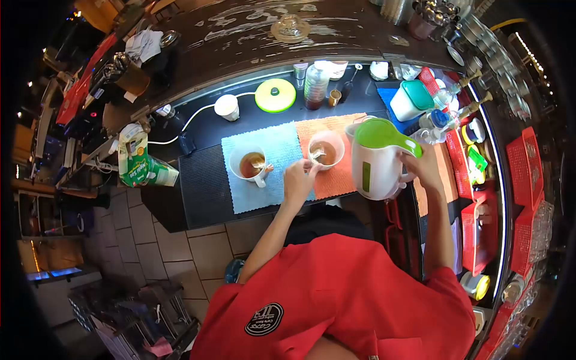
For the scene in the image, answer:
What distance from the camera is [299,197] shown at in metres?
0.45

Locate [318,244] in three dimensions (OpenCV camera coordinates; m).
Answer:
(0.052, 0.131, 0.368)

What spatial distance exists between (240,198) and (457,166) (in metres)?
0.97

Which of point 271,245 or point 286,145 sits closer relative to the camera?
point 271,245

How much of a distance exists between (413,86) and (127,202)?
2.69 metres

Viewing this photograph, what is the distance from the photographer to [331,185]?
63.3 centimetres

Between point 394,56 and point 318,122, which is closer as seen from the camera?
point 394,56

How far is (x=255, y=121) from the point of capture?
0.67m

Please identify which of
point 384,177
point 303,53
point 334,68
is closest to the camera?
point 303,53

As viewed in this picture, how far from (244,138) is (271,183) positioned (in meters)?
0.20

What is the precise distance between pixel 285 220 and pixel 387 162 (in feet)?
0.90

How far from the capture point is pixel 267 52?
0.35 m

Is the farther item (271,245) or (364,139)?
(271,245)

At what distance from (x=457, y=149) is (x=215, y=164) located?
1.04 m

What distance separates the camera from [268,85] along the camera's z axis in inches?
26.07

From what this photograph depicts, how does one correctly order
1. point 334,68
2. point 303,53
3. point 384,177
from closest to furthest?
point 303,53, point 384,177, point 334,68

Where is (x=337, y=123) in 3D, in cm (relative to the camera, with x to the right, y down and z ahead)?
(16.6, -21.9, 65.2)

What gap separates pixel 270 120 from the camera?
0.67m

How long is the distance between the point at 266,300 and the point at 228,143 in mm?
563

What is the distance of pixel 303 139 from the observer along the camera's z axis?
645mm

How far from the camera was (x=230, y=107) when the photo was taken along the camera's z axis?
1.929 ft

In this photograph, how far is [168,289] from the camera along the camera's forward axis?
4.536 ft

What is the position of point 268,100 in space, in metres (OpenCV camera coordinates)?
(-0.096, -0.312, 0.656)
